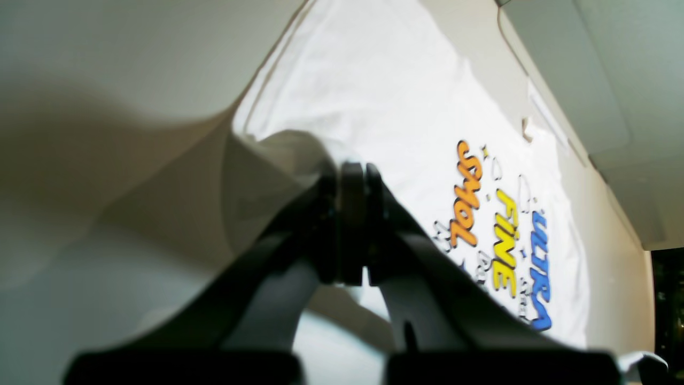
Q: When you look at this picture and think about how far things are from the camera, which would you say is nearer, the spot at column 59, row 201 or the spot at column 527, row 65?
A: the spot at column 59, row 201
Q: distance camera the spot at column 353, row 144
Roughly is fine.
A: 10 inches
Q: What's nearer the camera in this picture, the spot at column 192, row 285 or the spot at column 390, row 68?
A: the spot at column 192, row 285
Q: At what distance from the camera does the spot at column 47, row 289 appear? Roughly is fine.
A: 5 inches
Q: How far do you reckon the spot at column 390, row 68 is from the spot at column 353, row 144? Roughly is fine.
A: 4 inches
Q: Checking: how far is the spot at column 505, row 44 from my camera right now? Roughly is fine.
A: 20 inches
